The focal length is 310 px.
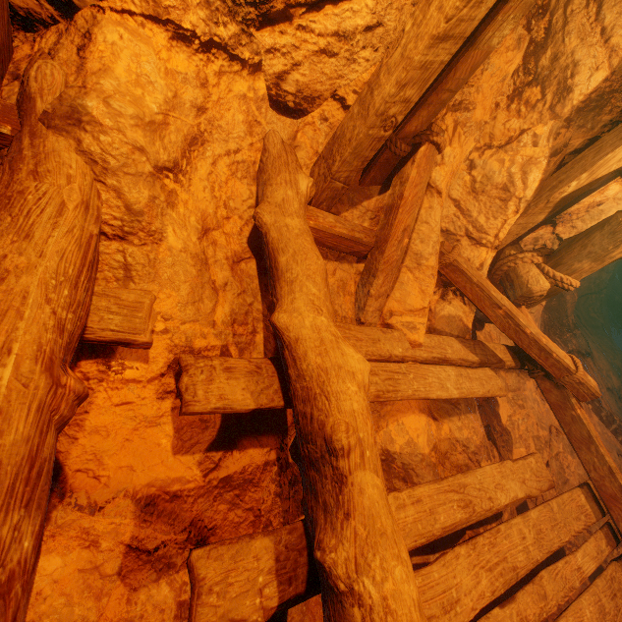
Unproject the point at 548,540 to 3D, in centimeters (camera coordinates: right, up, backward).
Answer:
(153, -148, -203)

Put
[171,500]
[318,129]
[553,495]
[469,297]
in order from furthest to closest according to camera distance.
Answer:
1. [553,495]
2. [469,297]
3. [318,129]
4. [171,500]

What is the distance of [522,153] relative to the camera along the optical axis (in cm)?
249

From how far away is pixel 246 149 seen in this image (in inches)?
77.3

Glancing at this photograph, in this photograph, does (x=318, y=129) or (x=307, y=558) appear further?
(x=318, y=129)

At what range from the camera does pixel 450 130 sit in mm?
2064

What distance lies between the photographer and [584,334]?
558 centimetres

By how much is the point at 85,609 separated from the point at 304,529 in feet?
2.53

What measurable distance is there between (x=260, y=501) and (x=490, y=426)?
2.59 m

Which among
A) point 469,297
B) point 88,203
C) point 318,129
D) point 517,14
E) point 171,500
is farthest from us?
point 469,297

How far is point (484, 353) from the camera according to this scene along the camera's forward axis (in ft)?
9.40

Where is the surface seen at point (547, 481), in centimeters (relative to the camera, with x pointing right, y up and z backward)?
(176, -127, -234)

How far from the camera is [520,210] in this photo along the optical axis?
276 centimetres

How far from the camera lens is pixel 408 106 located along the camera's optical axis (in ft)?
5.49

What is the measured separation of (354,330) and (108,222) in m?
1.43

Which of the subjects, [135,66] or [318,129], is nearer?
[135,66]

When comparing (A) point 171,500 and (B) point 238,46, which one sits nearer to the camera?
(A) point 171,500

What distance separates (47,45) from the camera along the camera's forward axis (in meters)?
1.39

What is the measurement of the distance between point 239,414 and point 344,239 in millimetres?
1278

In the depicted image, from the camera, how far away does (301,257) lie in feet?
5.40

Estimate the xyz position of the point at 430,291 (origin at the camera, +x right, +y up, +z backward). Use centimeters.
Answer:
(93, 15, -245)

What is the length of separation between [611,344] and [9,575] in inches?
337

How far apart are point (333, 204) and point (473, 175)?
1332 mm
